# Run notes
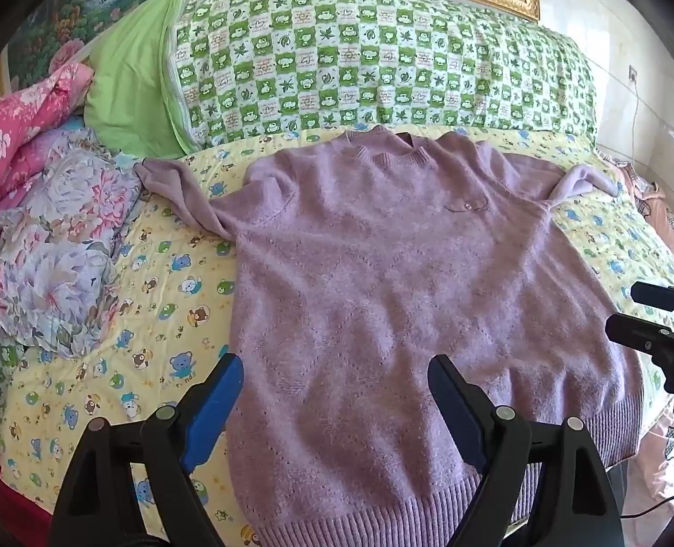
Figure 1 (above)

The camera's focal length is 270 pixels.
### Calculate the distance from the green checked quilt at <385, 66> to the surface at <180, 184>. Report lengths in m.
~0.460 metres

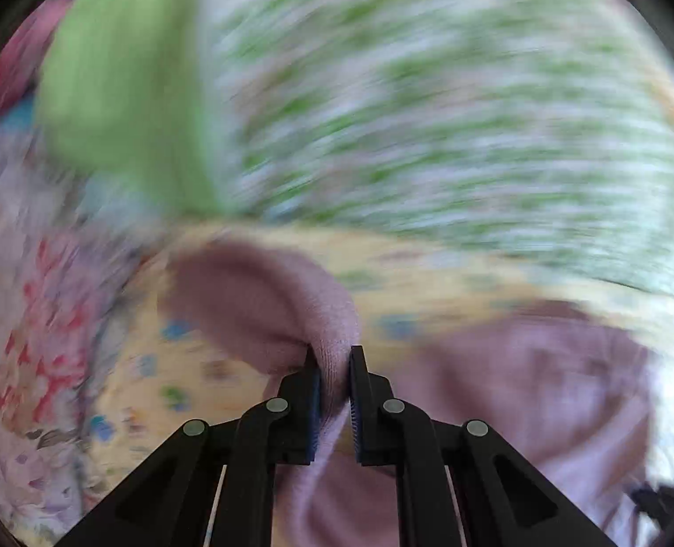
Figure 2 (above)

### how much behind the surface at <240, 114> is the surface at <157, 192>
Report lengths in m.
It's 0.059 metres farther away.

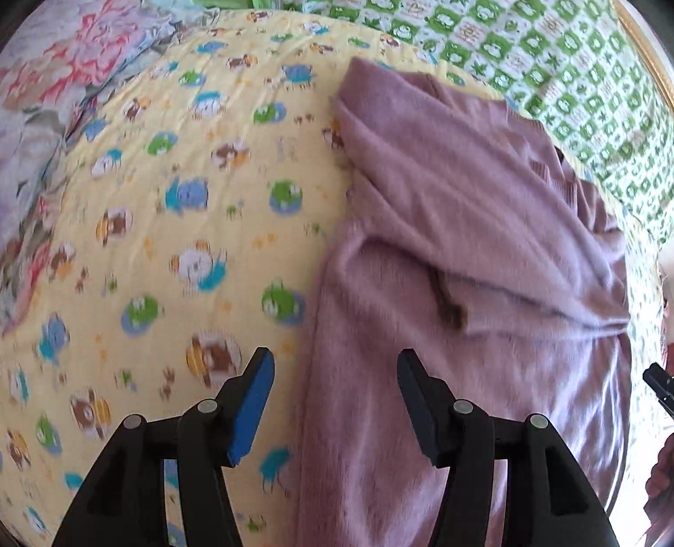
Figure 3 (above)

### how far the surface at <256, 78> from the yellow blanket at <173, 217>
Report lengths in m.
Close to 0.151 metres.

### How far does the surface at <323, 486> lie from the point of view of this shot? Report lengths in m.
Estimated at 0.109 metres.

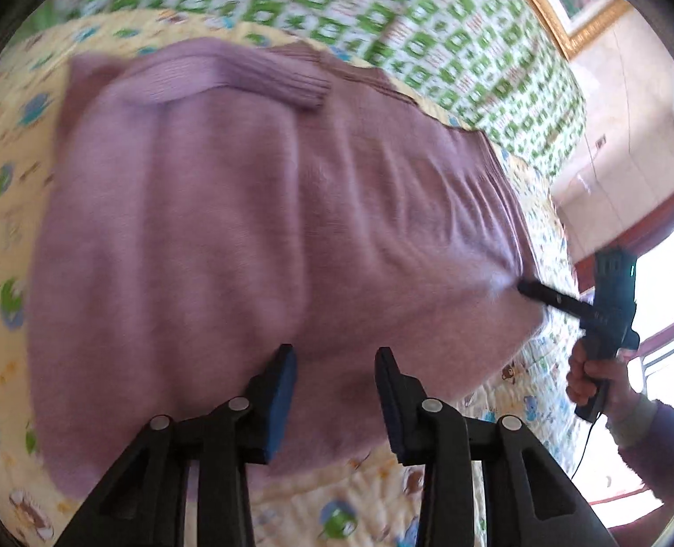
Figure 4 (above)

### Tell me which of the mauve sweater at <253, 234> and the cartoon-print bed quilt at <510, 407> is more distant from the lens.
Farther: the cartoon-print bed quilt

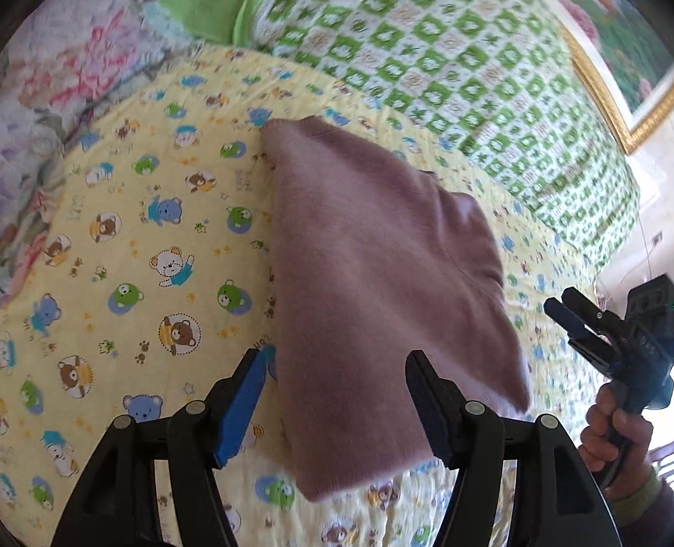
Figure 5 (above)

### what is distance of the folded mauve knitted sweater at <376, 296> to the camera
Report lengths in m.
0.185 metres or so.

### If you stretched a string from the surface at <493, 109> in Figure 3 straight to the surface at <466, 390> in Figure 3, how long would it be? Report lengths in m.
They're about 0.303 metres apart.

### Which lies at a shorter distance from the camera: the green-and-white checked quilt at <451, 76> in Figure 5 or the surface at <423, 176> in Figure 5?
That would be the surface at <423, 176> in Figure 5.

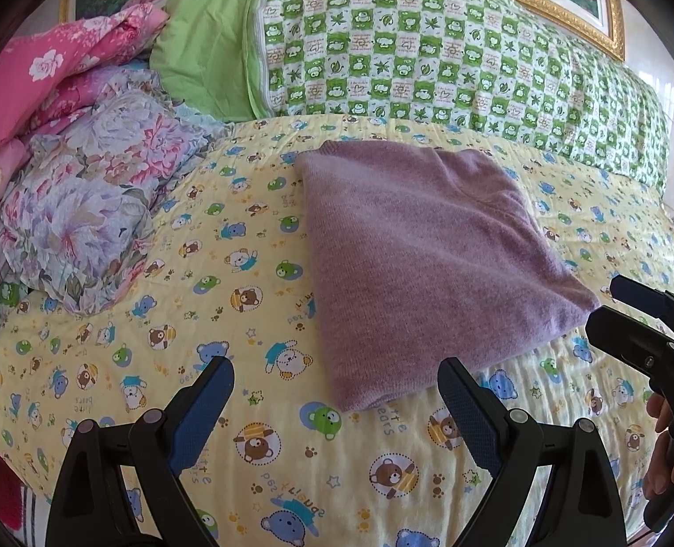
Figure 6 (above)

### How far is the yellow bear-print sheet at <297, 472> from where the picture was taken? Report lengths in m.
It's about 0.137 metres away.

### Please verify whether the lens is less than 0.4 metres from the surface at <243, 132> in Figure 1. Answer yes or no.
No.

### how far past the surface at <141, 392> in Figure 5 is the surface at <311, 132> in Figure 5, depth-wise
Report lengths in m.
I'd say 0.118 metres.

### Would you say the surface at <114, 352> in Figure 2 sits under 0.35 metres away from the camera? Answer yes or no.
Yes.

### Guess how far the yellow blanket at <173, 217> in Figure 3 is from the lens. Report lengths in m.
It's about 0.156 metres away.

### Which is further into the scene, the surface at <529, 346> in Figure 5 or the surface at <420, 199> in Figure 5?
The surface at <529, 346> in Figure 5 is farther.

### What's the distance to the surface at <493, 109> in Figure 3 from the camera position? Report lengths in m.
0.242 metres or so.

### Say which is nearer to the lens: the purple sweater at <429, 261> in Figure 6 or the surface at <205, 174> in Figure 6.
The nearer one is the purple sweater at <429, 261> in Figure 6.

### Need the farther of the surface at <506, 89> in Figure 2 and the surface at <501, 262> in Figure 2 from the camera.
It's the surface at <501, 262> in Figure 2.

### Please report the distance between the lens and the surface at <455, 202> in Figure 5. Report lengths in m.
Its depth is about 0.273 metres.

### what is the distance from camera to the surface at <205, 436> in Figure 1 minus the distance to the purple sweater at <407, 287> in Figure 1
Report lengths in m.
Around -0.227 metres, I think.

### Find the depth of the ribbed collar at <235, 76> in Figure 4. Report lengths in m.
Roughly 0.135 metres from the viewpoint.

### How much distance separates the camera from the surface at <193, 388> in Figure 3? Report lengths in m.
Around 0.125 metres.

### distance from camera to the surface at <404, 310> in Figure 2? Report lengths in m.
Roughly 0.229 metres.

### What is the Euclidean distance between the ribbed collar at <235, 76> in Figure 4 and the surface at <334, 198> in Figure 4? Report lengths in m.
I get 0.110 metres.

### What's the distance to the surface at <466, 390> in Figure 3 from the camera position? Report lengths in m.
Roughly 0.154 metres from the viewpoint.

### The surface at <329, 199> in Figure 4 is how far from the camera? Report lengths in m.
I'd estimate 0.155 metres.

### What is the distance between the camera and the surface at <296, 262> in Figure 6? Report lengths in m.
Roughly 0.272 metres.

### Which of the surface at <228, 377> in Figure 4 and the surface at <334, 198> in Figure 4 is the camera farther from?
The surface at <334, 198> in Figure 4 is farther.

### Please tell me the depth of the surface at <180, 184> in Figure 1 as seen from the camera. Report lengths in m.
0.431 metres from the camera.

